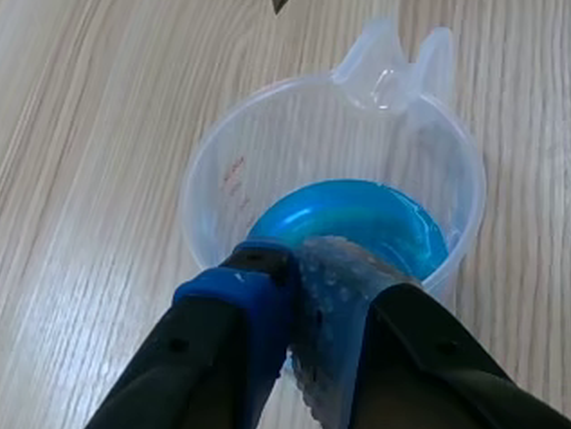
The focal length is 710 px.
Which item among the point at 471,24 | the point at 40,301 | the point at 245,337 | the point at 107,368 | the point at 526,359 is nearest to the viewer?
the point at 245,337

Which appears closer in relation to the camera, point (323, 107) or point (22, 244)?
point (323, 107)

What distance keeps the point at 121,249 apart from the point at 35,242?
0.046 m

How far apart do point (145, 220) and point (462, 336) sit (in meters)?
0.260

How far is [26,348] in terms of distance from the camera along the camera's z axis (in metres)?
0.305

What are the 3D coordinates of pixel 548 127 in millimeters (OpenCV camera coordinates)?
(116, -38, 328)

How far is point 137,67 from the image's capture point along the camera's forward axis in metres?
0.393

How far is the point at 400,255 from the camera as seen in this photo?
278 mm

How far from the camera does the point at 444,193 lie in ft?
0.831

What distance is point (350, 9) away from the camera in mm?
389

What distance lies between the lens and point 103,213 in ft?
1.117

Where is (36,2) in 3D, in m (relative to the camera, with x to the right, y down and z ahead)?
(-0.154, -0.131, 0.439)

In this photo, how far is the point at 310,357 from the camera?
112mm

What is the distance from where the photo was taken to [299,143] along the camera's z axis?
0.264 m

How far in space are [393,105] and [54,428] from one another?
185 mm

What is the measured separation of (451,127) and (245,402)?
0.479ft

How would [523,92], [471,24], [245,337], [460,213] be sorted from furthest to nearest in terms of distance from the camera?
[471,24]
[523,92]
[460,213]
[245,337]

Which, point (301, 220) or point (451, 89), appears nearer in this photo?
point (301, 220)

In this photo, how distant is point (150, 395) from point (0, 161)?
0.329 meters

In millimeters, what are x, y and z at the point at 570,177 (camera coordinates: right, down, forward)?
(120, -15, 312)

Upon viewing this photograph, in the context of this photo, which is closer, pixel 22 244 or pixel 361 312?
pixel 361 312

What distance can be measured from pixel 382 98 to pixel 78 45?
0.755ft

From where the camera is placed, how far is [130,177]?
1.148ft
